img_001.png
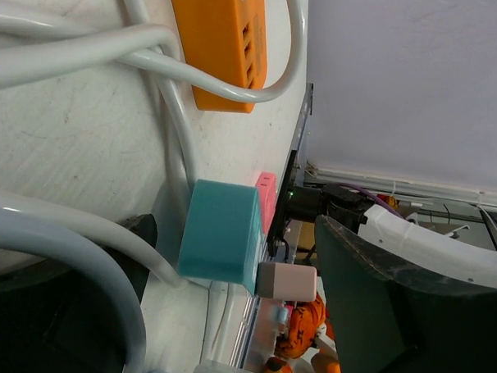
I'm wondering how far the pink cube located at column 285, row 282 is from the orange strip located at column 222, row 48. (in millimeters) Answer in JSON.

{"value_mm": 164}

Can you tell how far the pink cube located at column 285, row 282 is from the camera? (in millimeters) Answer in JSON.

{"value_mm": 236}

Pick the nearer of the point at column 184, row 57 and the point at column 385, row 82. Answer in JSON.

{"value": "point at column 184, row 57"}

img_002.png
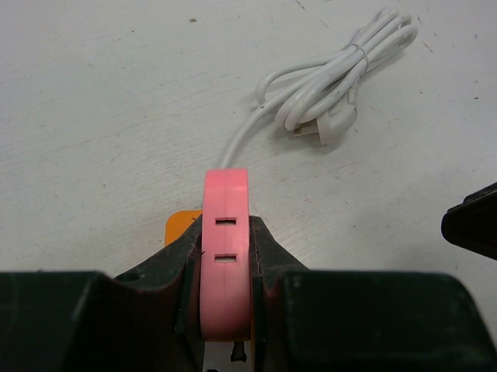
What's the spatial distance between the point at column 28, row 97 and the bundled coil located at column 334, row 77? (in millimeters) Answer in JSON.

{"value_mm": 228}

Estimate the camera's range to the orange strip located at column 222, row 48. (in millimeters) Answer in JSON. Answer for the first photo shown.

{"value_mm": 157}

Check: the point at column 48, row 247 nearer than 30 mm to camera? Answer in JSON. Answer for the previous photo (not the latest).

{"value": false}

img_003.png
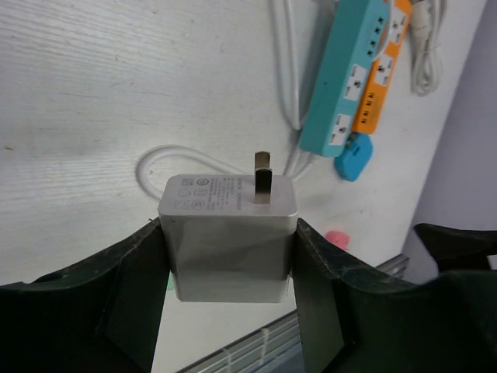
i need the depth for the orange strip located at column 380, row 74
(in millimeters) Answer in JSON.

{"value_mm": 367}

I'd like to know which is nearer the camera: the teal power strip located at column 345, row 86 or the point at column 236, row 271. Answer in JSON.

{"value": "point at column 236, row 271"}

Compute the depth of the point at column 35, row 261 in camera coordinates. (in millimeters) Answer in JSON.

{"value_mm": 214}

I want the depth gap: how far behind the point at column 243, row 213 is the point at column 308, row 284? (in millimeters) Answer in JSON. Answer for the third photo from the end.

{"value_mm": 86}

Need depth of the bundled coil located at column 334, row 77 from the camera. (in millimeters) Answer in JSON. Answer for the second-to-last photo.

{"value_mm": 211}

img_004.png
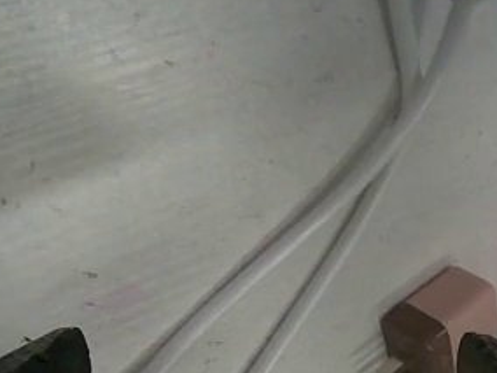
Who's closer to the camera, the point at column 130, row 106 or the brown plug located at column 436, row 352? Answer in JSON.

{"value": "point at column 130, row 106"}

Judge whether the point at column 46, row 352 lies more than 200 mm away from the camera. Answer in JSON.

{"value": false}

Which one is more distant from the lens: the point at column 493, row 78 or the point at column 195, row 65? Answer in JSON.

{"value": "point at column 493, row 78"}

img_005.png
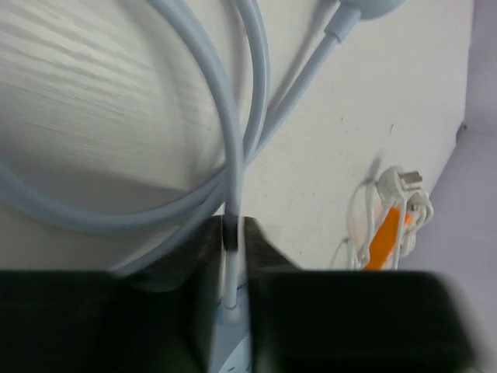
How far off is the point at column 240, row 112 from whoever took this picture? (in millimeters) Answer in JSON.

{"value_mm": 141}

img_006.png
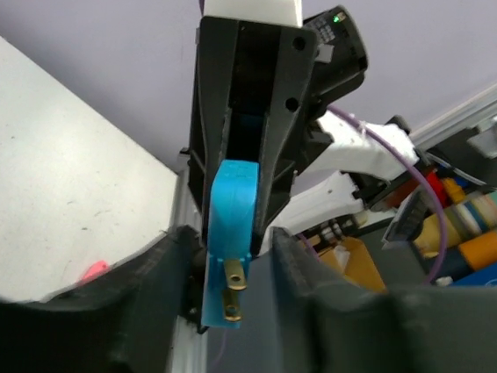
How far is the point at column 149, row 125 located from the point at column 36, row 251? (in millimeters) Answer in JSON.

{"value_mm": 398}

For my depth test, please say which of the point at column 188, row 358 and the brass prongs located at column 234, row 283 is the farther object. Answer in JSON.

{"value": "point at column 188, row 358"}

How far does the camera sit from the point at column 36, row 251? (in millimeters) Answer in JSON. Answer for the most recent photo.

{"value_mm": 430}

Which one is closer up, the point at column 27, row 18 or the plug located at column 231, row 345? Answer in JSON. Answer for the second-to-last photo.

{"value": "point at column 27, row 18"}

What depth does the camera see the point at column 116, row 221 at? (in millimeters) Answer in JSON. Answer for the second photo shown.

{"value_mm": 195}

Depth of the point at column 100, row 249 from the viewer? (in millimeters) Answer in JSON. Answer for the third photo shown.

{"value_mm": 243}

